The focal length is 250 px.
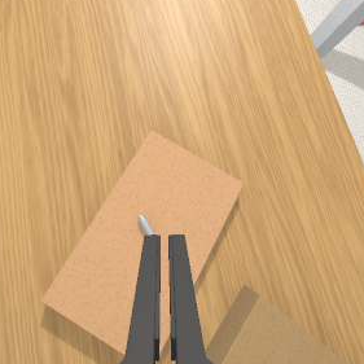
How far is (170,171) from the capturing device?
306 mm

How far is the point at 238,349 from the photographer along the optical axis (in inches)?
10.46

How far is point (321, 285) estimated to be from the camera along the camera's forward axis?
0.335 metres

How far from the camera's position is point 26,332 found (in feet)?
0.926

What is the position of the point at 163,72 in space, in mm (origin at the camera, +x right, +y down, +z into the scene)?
(-27, -162, 350)

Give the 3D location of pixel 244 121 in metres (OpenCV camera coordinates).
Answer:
(0.089, -0.090, 0.355)

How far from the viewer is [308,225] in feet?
1.130

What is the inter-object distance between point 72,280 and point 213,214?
0.172m

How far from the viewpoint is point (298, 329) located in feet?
0.907

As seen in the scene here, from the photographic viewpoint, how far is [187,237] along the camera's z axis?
29.7 cm

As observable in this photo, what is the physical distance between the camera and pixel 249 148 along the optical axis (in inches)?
13.78

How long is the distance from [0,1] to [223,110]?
375 mm

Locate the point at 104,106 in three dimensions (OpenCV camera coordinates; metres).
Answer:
(-0.109, -0.106, 0.331)

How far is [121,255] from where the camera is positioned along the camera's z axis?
0.934ft
